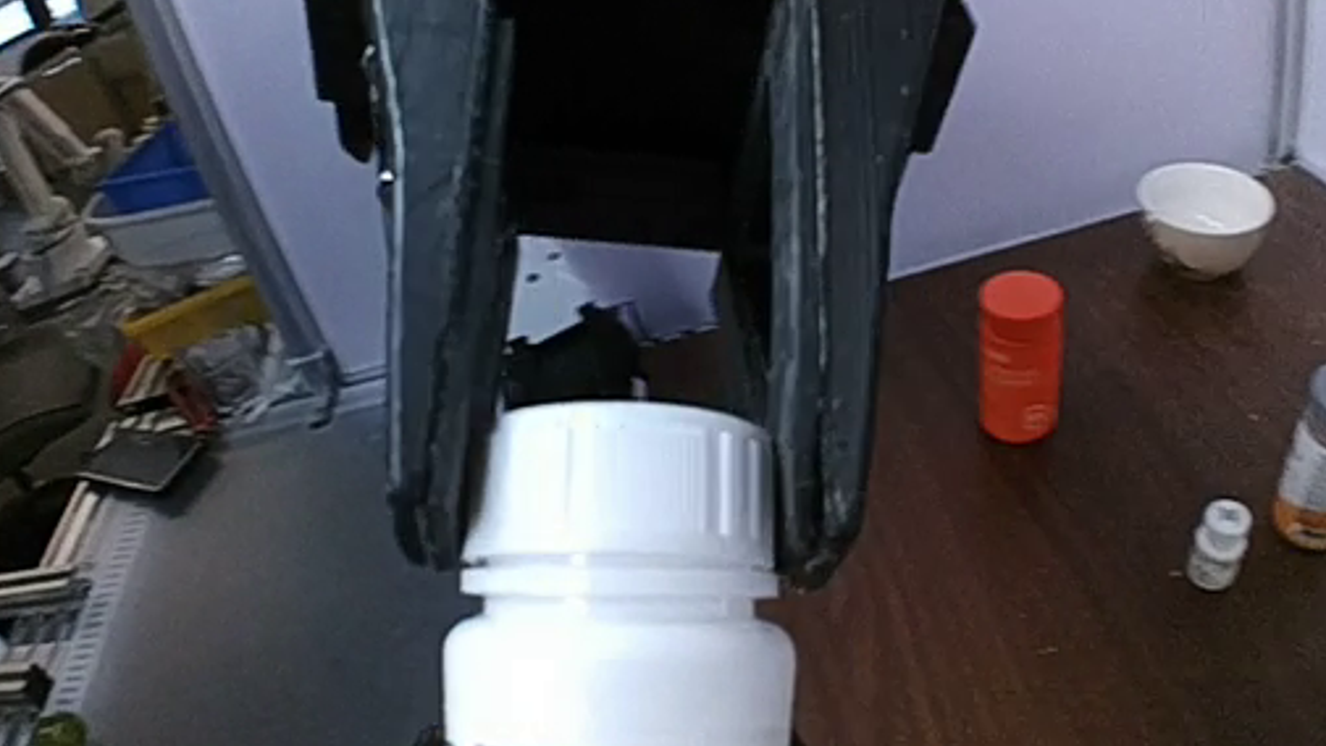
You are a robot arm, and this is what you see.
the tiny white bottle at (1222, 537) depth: 392 mm
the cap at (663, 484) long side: 25 mm
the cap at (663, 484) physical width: 12 mm
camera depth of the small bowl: 629 mm
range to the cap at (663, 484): 69 mm
